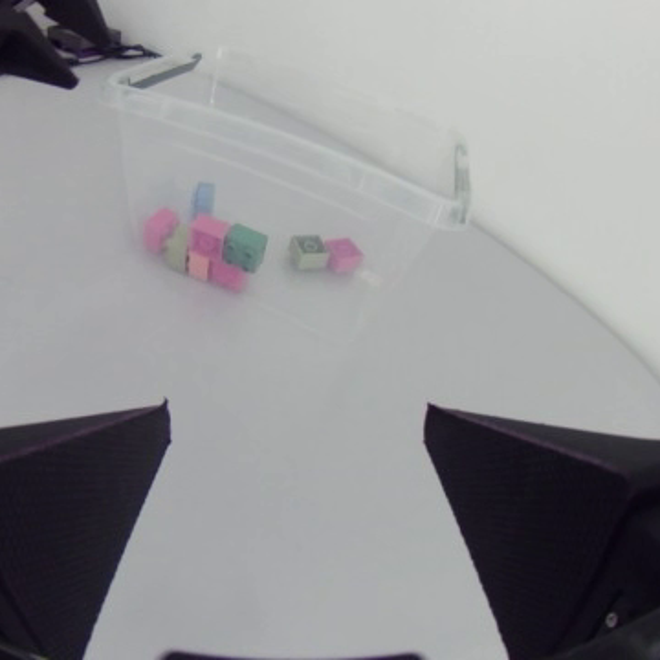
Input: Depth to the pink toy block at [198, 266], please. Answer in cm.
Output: 37.0 cm
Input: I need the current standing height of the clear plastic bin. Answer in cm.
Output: 17.8 cm
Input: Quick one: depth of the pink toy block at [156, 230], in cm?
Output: 35.7 cm
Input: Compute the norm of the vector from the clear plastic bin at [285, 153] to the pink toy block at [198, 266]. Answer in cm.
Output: 16.3 cm
